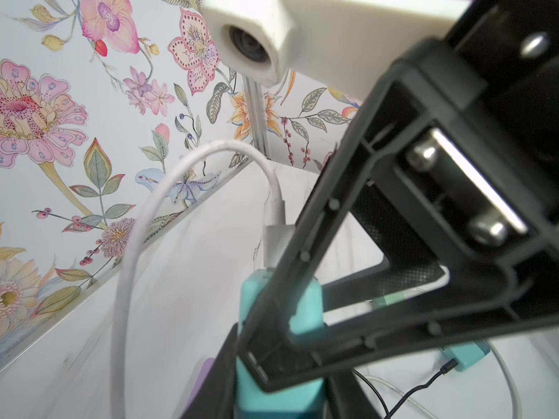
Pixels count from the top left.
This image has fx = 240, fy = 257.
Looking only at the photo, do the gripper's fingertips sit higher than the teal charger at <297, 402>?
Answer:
Yes.
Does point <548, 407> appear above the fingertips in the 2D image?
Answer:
No.
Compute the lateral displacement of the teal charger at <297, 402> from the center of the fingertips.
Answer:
Right by 0.4 centimeters.
